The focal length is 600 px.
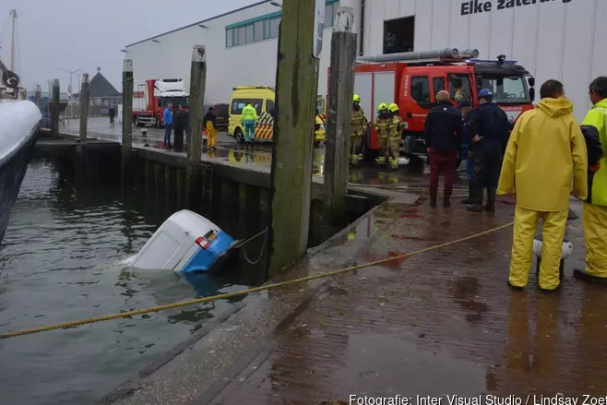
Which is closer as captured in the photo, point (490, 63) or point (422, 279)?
point (422, 279)

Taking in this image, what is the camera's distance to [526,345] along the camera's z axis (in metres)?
3.88

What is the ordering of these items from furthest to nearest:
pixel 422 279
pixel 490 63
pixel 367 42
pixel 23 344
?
pixel 367 42
pixel 490 63
pixel 23 344
pixel 422 279

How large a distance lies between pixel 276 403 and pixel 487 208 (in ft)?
20.8

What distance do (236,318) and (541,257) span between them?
257cm

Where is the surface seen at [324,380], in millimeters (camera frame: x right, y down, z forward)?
(118, 1011, 3421)

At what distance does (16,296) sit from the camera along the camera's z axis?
8.43 meters

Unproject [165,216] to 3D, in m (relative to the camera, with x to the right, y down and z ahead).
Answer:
(-3.68, 0.37, 16.00)

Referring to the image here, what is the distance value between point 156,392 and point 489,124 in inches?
248

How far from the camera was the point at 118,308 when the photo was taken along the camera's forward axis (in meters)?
7.67

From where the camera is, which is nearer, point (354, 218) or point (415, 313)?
point (415, 313)

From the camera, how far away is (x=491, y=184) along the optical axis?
845cm

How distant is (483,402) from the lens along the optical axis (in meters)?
3.15

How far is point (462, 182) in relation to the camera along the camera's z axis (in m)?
12.2

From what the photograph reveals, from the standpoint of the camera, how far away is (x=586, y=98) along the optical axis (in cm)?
1907

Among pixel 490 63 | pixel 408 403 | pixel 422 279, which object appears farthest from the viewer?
pixel 490 63

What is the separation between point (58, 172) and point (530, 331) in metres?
19.0

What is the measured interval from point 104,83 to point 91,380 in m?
77.6

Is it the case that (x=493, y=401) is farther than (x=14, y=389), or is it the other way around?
(x=14, y=389)

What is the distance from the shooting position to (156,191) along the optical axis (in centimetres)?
1807

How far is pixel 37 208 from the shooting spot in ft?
53.8

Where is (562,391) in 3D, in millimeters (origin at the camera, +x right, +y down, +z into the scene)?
(1403, 1025, 3269)

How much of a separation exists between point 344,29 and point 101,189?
40.6ft
